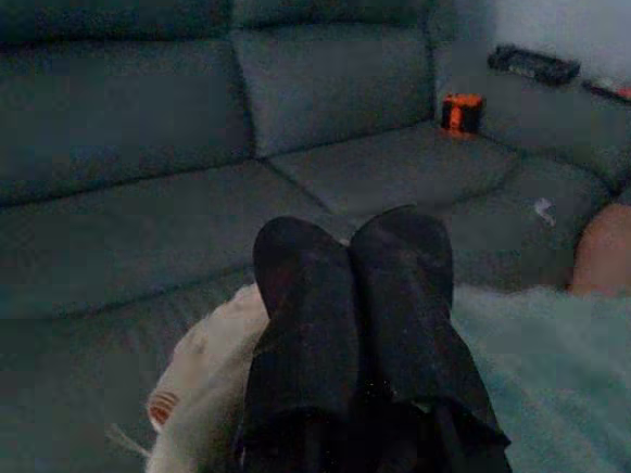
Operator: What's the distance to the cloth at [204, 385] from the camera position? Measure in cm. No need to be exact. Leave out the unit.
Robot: 8
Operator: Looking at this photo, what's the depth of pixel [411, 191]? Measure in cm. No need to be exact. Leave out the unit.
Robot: 84
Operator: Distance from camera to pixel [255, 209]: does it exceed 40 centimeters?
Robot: Yes.
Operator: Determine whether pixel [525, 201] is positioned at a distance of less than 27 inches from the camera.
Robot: No.
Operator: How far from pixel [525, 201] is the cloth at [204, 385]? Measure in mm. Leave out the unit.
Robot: 888
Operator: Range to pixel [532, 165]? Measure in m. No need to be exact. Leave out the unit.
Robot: 0.96
